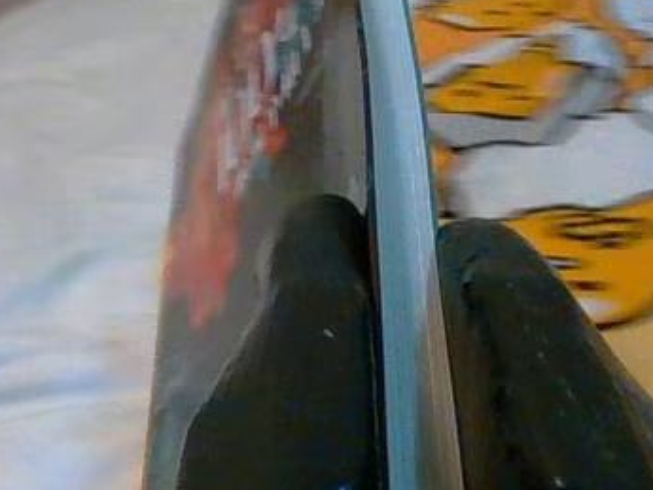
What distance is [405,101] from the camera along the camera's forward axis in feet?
0.330

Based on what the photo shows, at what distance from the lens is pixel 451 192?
43.2cm

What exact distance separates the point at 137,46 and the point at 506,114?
497 mm

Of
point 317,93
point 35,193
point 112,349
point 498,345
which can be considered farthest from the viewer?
point 35,193

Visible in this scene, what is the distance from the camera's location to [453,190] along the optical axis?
17.08 inches

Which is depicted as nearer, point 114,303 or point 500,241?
point 500,241

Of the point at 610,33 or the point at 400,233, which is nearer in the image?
the point at 400,233

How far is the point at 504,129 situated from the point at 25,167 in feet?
1.237

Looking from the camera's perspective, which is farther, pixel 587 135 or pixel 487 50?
pixel 487 50

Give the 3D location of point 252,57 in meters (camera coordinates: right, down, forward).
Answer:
(-0.018, -0.045, 0.181)

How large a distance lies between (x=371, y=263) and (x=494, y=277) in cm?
1.4

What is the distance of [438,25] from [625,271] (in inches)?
15.81

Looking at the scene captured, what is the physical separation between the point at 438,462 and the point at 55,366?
0.340 meters

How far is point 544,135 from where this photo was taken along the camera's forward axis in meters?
0.469

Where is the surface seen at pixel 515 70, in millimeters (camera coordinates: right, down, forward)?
(139, -128, 555)

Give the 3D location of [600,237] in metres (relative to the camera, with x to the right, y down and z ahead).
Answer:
(0.135, -0.004, 0.376)

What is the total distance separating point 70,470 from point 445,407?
0.280 meters

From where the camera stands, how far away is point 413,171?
0.095 metres

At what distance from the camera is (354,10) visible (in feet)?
0.365

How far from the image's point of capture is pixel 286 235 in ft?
0.299

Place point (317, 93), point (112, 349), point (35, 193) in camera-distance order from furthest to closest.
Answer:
point (35, 193), point (112, 349), point (317, 93)

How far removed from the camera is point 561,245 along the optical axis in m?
0.378

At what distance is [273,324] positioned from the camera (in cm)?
7.5
